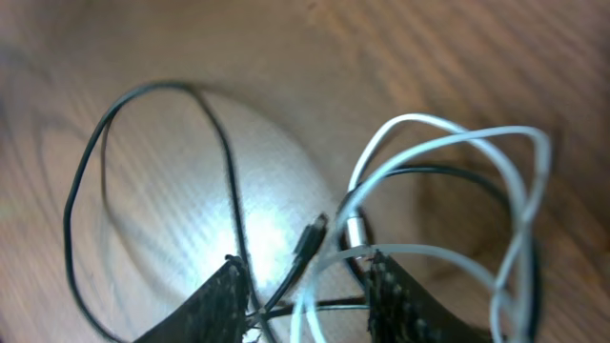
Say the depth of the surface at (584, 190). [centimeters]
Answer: 15.9 centimeters
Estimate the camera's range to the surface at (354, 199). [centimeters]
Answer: 19.2 centimeters
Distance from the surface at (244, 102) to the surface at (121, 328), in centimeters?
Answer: 20.0 centimeters
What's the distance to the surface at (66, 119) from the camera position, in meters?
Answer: 0.260 meters
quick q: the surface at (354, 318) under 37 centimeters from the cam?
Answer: yep
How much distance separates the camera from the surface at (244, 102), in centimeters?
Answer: 21.4 centimeters
